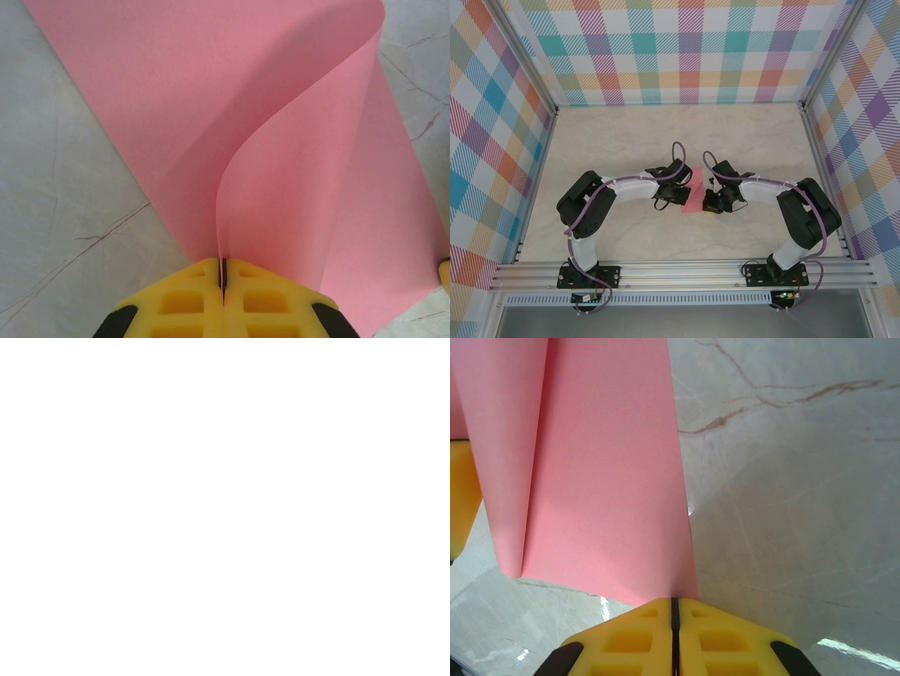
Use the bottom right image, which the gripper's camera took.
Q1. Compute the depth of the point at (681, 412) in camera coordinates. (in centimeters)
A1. approx. 6.5 centimeters

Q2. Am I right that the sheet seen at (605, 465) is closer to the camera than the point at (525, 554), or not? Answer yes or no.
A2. yes

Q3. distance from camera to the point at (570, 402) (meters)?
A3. approx. 0.078 meters

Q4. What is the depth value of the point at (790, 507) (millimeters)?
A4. approx. 62 millimeters

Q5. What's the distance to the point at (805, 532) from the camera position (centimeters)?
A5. approx. 6.2 centimeters

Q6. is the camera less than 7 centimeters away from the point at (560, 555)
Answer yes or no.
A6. no

